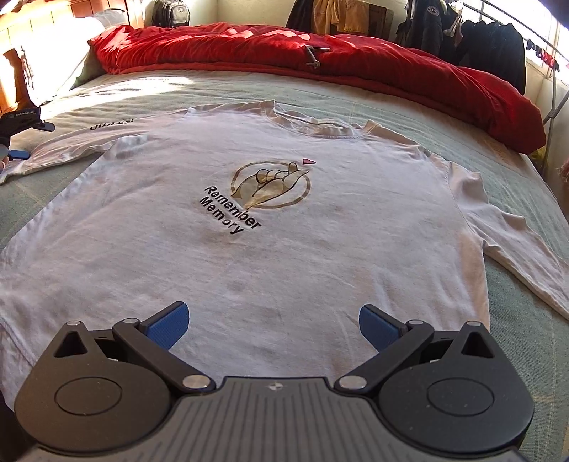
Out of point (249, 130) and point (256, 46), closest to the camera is point (249, 130).
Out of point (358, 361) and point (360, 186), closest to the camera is point (358, 361).
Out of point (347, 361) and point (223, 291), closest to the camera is point (347, 361).
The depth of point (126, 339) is 73 millimeters.
